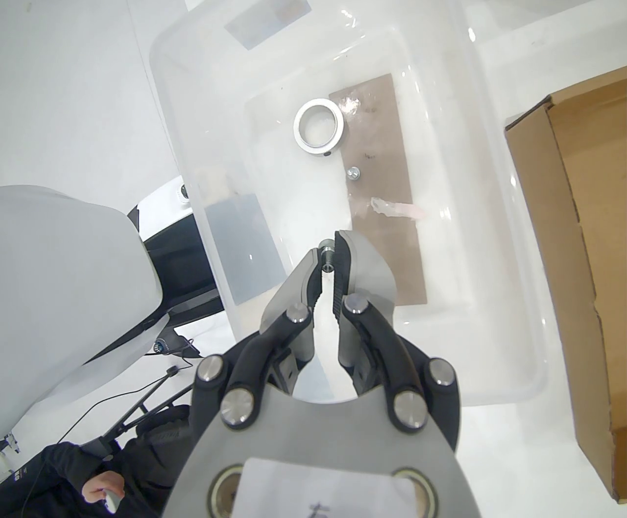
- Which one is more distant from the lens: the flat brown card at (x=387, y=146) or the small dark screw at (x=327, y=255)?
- The flat brown card lies farther out.
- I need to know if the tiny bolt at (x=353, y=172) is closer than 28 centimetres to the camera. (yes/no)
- Yes.
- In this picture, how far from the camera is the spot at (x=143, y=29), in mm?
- The camera is 1070 millimetres from the spot at (x=143, y=29).
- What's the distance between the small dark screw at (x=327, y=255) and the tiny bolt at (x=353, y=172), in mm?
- About 122 millimetres apart.
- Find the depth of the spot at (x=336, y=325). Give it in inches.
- Its depth is about 10.2 inches.
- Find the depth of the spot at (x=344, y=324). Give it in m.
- Its depth is about 0.089 metres.
